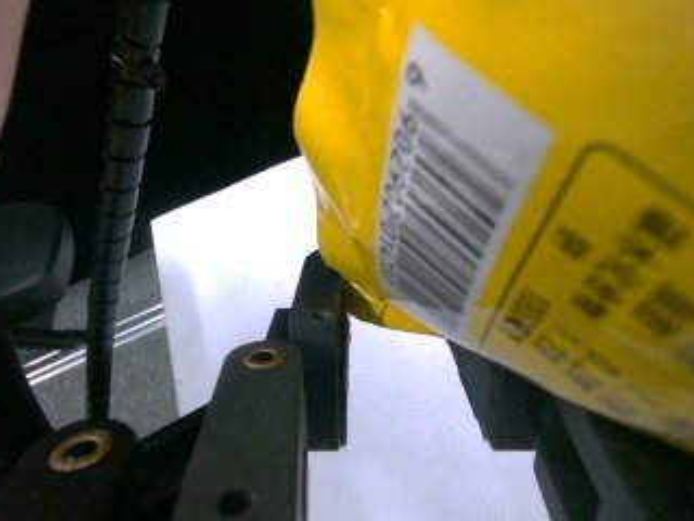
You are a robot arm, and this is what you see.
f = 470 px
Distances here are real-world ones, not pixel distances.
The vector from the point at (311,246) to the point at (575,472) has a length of 247 mm.
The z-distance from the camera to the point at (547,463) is 73 mm.
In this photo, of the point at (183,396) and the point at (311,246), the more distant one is the point at (311,246).
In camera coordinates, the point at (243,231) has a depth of 330 mm.
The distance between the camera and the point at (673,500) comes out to 50 mm.
